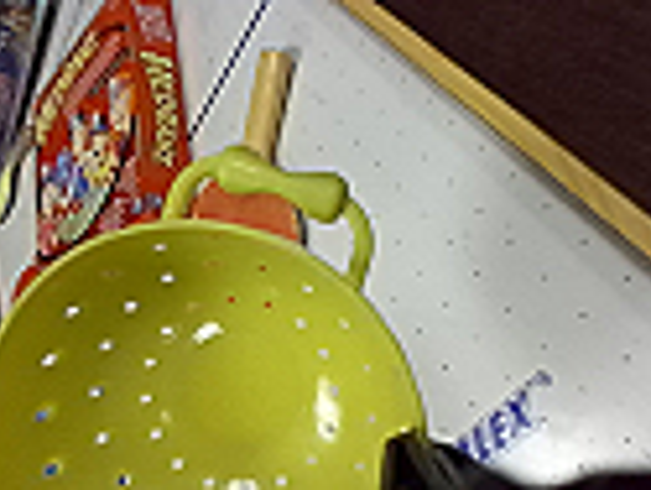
Let me know the depth of the yellow-green perforated bowl at x=190, y=357. Measure in centimeters.
approximately 16.7 cm
does the point at x=236, y=237 sit closer to the lens than the point at x=460, y=414 does
Yes or no?
yes
Could you tell me how far apart the point at x=497, y=153 and the yellow-green perforated bowl at x=190, y=357 really are (centimeters)?
approximately 19.0 cm
